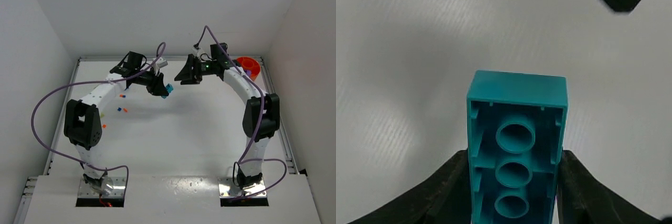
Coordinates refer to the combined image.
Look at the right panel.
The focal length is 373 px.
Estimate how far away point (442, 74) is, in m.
0.327
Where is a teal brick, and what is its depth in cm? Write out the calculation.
Location: (516, 156)
Endpoints: (467, 151), (561, 158)
Size in the image = √((561 − 467)² + (158 − 151)²) = 94 px
Real size ≈ 3.1 cm
Depth = focal length × real size / size in the image = 373 × 3.1 / 94 = 12.3 cm
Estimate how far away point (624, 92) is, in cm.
39.6
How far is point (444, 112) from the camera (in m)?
0.322
